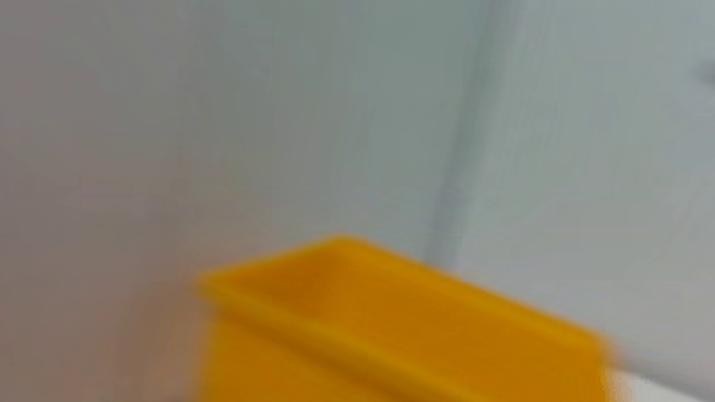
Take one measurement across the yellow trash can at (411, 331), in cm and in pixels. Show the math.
Actual span ~ 20.9 cm
Edges: (210, 331), (586, 331)
Span in the image = 586 - 210 = 376 px
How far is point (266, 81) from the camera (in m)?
0.538
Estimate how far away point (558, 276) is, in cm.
82.0
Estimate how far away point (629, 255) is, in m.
0.791
